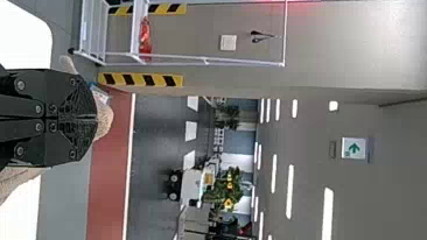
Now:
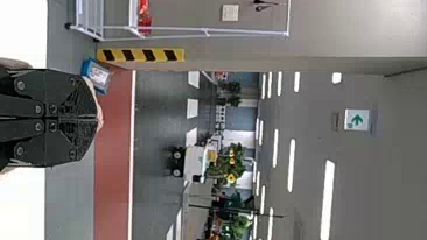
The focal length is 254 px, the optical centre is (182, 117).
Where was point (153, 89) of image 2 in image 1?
[152, 111]
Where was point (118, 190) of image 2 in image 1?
[112, 214]
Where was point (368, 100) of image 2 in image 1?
[365, 129]
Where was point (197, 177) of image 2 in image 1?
[194, 202]
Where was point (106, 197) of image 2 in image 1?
[100, 221]
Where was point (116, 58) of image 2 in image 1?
[116, 82]
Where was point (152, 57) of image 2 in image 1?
[151, 82]
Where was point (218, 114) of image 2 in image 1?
[217, 137]
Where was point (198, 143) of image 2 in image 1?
[196, 167]
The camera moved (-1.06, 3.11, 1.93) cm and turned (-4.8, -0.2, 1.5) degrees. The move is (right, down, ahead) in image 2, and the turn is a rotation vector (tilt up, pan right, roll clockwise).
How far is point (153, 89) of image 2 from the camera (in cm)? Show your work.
Match in image 1: (152, 111)
Lens distortion: small
With the camera's turn undone = (152, 111) rotated by (4.8, 0.2, -1.5) degrees = (152, 90)
Shift in x = 152 − 153 = -1 px, too small to triangulate
Estimated depth ≈ 392.1 cm
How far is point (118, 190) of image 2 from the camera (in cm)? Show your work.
Match in image 1: (112, 214)
Lens distortion: small
With the camera's turn undone = (112, 214) rotated by (4.8, 0.2, -1.5) degrees = (117, 192)
Shift in y = 192 − 190 = 2 px, too small to triangulate
Estimated depth ≈ 286.3 cm
